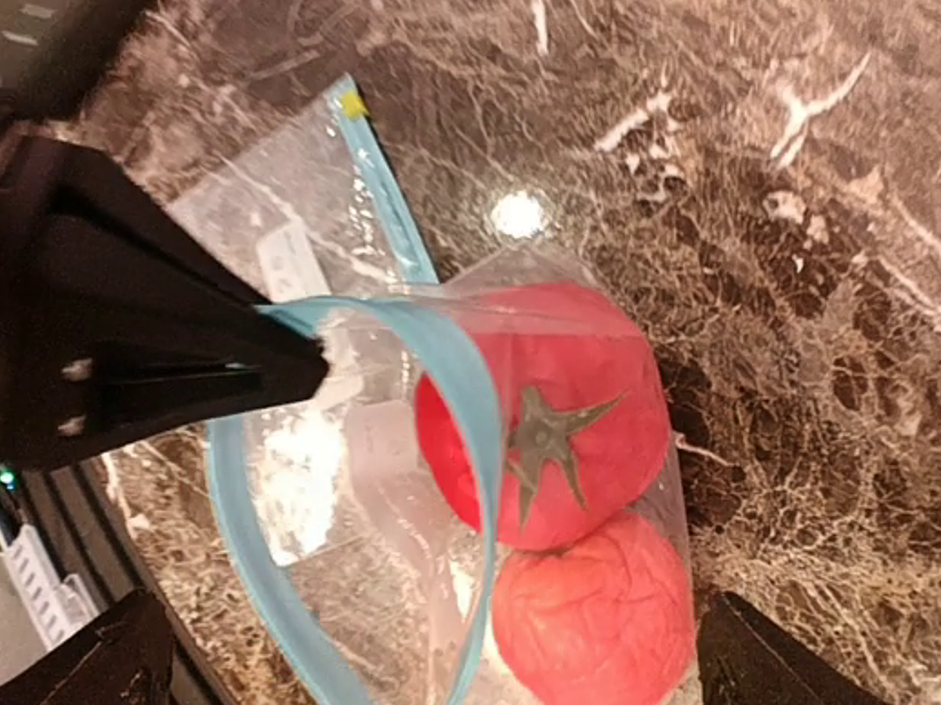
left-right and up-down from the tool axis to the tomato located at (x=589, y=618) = right 4.2 centimeters and down 5.2 centimeters
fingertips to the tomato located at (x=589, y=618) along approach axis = 4.2 centimeters
